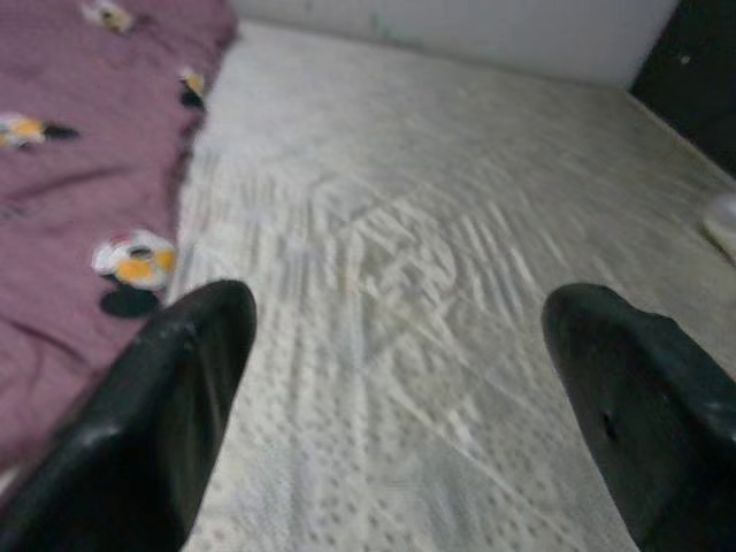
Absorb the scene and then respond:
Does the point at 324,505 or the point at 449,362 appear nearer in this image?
the point at 324,505

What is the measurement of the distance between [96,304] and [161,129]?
1.194 ft

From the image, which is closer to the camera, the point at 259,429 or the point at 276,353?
the point at 259,429

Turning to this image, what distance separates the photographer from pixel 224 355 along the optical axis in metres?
0.086

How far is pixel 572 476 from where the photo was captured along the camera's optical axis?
45.4cm

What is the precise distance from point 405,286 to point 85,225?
0.387 meters

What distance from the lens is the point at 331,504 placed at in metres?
0.393

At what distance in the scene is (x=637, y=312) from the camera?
81mm

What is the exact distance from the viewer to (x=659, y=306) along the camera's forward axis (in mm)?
693

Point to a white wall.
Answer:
(483, 33)

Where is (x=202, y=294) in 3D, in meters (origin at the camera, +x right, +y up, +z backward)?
(-0.032, -0.004, -0.087)

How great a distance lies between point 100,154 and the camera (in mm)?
639

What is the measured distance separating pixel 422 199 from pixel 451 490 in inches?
18.58

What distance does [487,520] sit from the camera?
407 mm

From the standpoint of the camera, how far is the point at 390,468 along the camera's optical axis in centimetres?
42.5

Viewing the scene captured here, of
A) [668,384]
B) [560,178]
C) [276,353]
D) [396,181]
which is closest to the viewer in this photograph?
[668,384]

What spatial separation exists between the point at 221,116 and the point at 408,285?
492mm

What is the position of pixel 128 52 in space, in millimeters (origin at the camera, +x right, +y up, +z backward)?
(-463, 424, -882)
